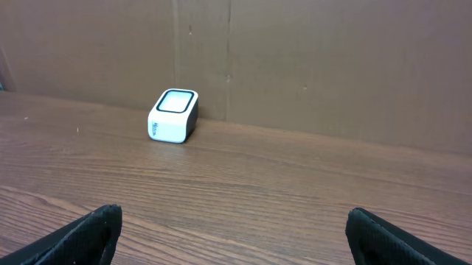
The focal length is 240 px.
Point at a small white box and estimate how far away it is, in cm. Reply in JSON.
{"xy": [172, 116], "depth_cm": 51.8}
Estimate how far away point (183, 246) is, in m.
0.296
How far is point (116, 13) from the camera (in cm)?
62.8
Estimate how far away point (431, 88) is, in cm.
51.2
